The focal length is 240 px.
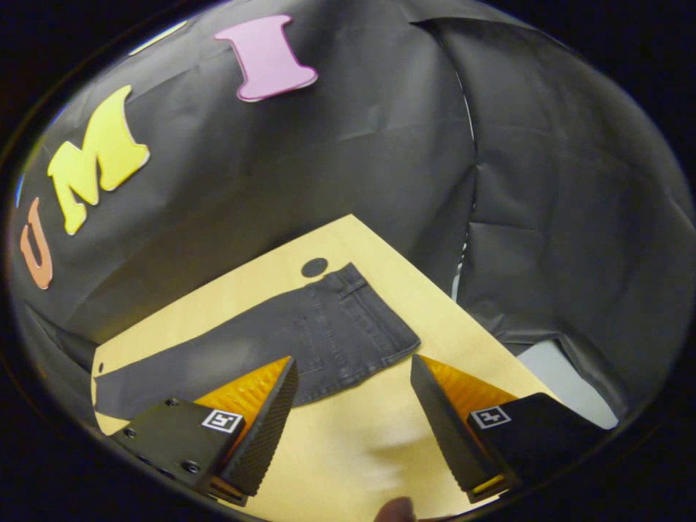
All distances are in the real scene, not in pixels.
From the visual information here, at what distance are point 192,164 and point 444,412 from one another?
53.7cm

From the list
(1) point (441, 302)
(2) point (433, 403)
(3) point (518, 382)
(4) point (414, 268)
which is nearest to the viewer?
(2) point (433, 403)

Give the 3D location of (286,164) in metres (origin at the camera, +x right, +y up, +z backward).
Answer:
(-0.133, 0.235, -0.447)

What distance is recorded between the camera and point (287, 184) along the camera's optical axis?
47.6 cm

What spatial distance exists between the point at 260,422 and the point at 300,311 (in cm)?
27.6

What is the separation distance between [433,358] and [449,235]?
0.609m

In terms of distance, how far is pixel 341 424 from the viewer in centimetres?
19.0

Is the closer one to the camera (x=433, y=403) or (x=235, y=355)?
(x=433, y=403)

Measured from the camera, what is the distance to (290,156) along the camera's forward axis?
1.445ft

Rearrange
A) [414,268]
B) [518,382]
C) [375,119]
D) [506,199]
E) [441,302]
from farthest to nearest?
[506,199] > [375,119] > [414,268] > [441,302] > [518,382]

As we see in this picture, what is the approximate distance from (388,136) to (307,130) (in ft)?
0.648

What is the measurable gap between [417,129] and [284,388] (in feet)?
2.069

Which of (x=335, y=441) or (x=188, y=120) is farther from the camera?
(x=188, y=120)

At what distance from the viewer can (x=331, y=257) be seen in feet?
1.449

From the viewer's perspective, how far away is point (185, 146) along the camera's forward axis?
322 mm

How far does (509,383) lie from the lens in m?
0.160

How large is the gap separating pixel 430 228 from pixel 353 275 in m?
0.422

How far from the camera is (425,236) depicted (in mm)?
698

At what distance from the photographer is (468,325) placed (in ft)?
0.778

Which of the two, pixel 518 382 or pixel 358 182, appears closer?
pixel 518 382

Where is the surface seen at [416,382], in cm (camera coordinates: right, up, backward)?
(4.3, -8.7, -12.5)

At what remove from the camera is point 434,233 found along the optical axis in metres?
0.702

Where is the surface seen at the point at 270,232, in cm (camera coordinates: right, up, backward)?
(-18.5, 7.8, -52.8)
